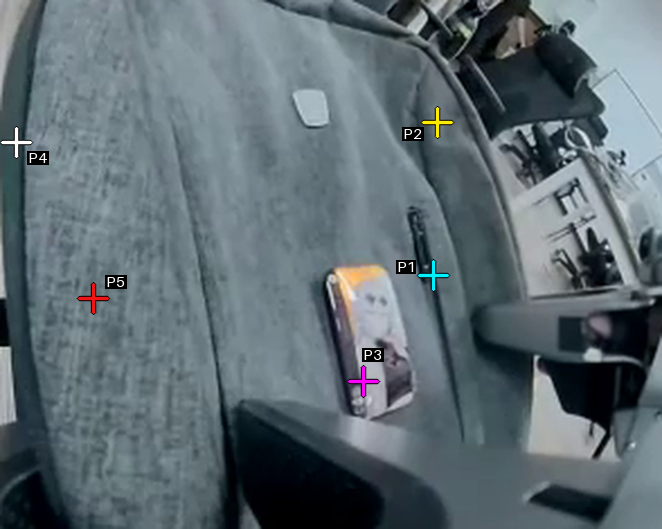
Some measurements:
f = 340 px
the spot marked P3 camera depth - 14.6 cm
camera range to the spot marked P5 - 6.3 cm
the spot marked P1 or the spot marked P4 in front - the spot marked P4
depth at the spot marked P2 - 21.7 cm
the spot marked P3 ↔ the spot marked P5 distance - 11.3 cm
